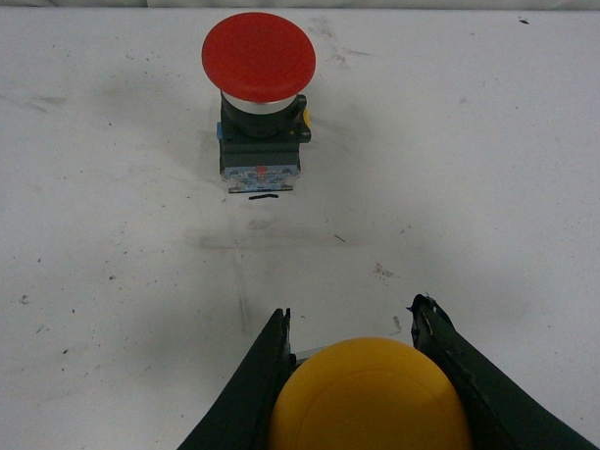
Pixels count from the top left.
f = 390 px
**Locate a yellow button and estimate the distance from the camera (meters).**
column 372, row 398, 0.07 m

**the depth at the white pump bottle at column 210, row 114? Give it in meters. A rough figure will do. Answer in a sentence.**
I can't see the white pump bottle here.

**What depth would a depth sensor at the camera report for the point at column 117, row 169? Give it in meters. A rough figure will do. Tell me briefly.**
Looks like 0.19 m.

